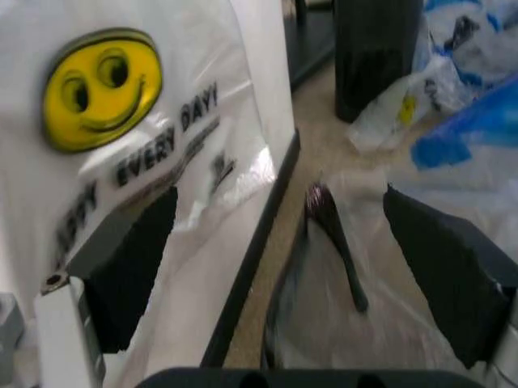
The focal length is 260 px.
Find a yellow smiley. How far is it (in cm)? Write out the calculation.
Location: (103, 86)
Edges: (43, 107), (160, 68)
Apparent size = √((160 - 43)² + (107 - 68)²) = 123 px
True size ≈ 9.5 cm
Depth = focal length · true size / apparent size = 260 · 9.5 / 123 = 20.1 cm
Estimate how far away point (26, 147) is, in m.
0.175
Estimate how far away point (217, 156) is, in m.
0.325
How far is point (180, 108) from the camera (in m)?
0.273
